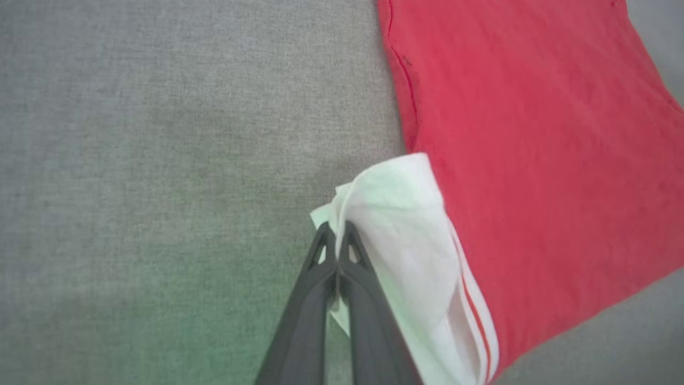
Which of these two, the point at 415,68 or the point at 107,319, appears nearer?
the point at 107,319

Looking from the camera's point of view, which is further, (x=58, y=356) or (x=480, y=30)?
(x=480, y=30)

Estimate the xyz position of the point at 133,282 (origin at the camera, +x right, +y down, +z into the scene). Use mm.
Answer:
(-82, 39, 99)

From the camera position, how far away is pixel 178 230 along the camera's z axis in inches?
4.17

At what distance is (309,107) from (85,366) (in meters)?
0.140

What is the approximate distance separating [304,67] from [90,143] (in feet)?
0.332

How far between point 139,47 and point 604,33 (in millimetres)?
331

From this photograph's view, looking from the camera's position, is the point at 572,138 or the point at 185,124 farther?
the point at 572,138

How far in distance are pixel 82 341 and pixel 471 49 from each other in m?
0.248

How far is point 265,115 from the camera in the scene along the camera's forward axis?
4.87 inches

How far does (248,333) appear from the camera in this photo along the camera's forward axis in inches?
4.11

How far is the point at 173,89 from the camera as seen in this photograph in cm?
11.8

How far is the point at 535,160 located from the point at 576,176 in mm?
33

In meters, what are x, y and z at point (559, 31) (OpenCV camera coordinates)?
(0.166, -0.116, 0.189)

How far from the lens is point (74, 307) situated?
3.69 inches

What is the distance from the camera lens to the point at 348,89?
0.136 m

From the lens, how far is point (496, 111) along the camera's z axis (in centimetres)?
16.4

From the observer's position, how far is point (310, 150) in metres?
0.124

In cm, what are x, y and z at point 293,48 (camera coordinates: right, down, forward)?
(-2.5, -7.2, 13.7)

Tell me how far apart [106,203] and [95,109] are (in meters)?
0.043

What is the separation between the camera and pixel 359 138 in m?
0.130
